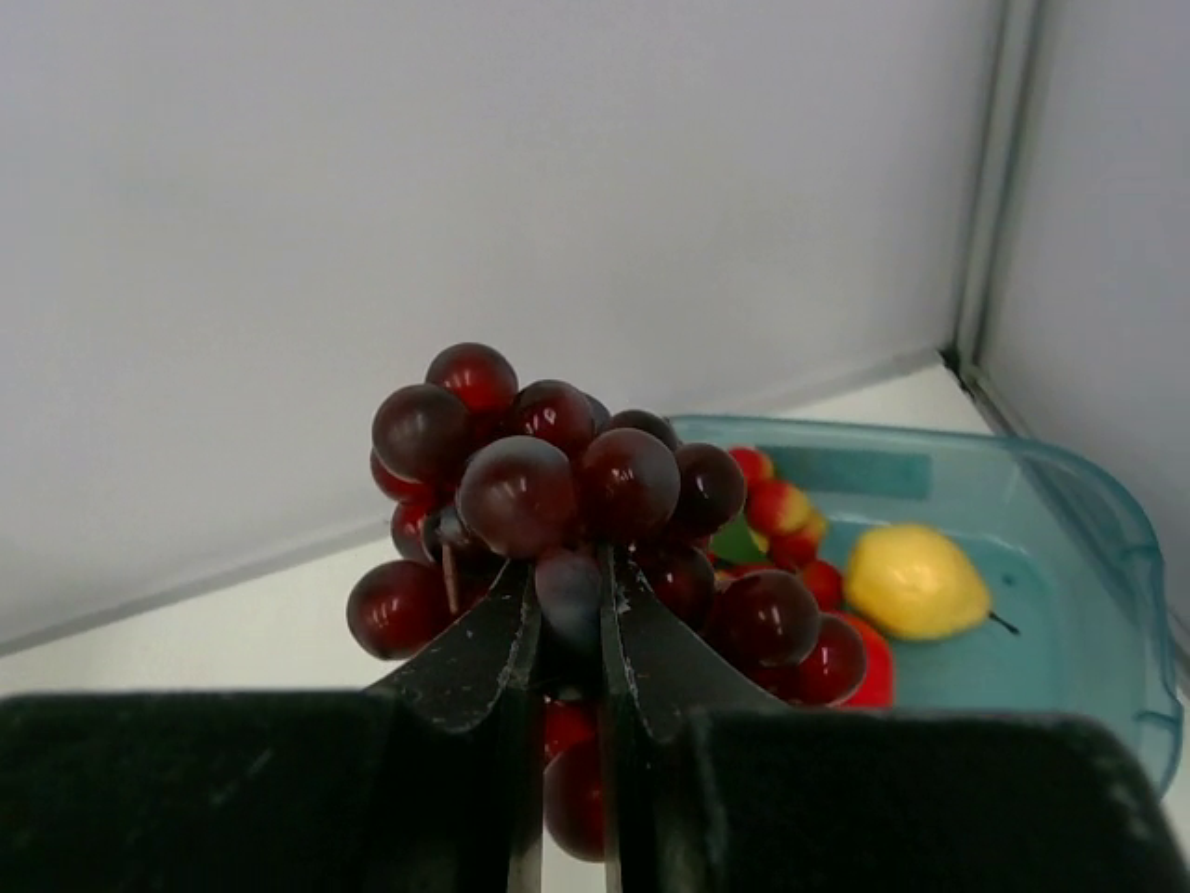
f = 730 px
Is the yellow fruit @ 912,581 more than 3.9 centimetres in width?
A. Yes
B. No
A
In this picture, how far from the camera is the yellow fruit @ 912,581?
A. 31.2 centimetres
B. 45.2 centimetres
B
